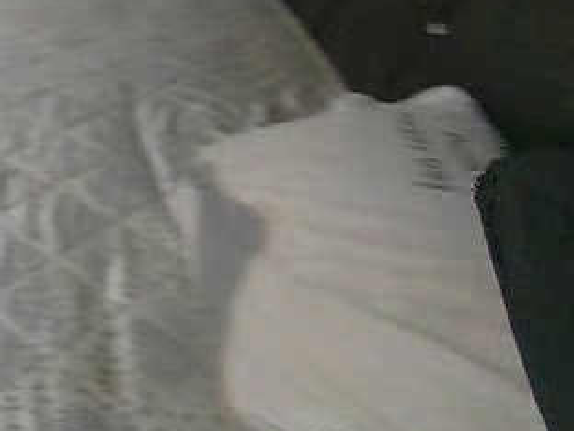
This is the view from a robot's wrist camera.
<question>Is the distance from the camera to the white pillow located at <378, 251> greater than the distance to pixel <0, 118>? (yes/no)</question>
<answer>No.</answer>
<question>Checking: how far is pixel <497, 170> from my camera right now (inches)?</question>
<answer>Its depth is about 4.2 in.</answer>
<question>Next: pixel <22, 46> or pixel <409, 372>, which is closer to the camera?</question>
<answer>The closer one is pixel <409, 372>.</answer>
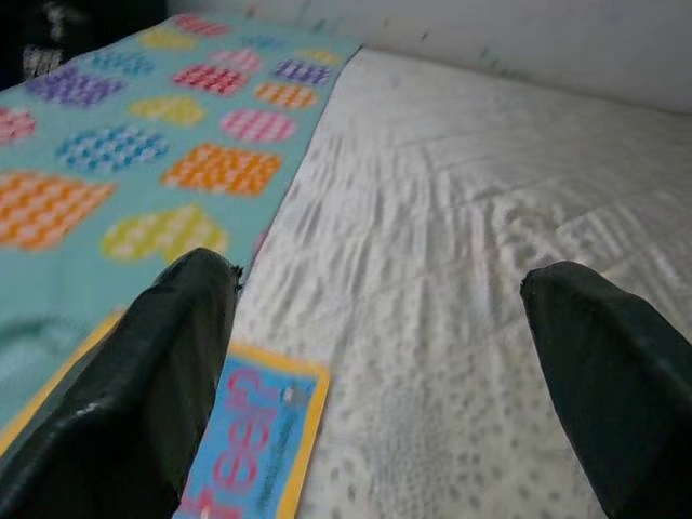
<question>Is the distance from the camera to pixel <448, 274> greater than the distance to the book located at <248, 454>? (yes/no)</question>
<answer>Yes.</answer>
<question>Checking: how far is pixel <238, 496> from my camera right now (inches)?</question>
<answer>Its depth is about 10.3 in.</answer>
<question>Next: pixel <342, 66> or pixel <52, 183>, which is closer to the camera?</question>
<answer>The closer one is pixel <52, 183>.</answer>
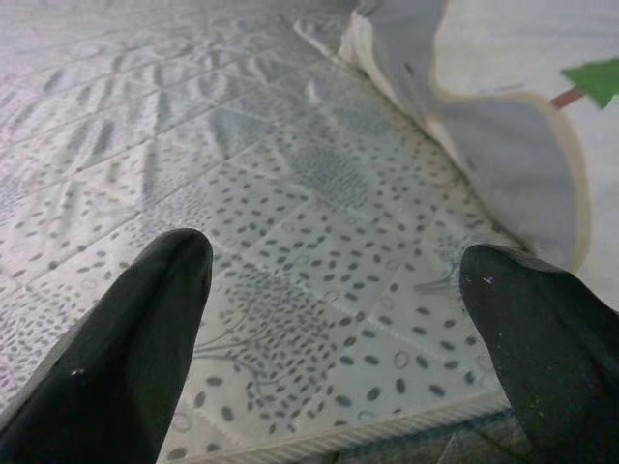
<question>Is the distance from the camera to pixel <324, 290> greater than the distance to pixel <256, 391>? (yes/no)</question>
<answer>Yes.</answer>
<question>Checking: how far is the pillow located at <522, 107> from my camera right now (inches)?</question>
<answer>Its depth is about 10.7 in.</answer>
<question>Next: pixel <497, 208> or pixel <142, 293>, which is closer to the camera?</question>
<answer>The closer one is pixel <142, 293>.</answer>
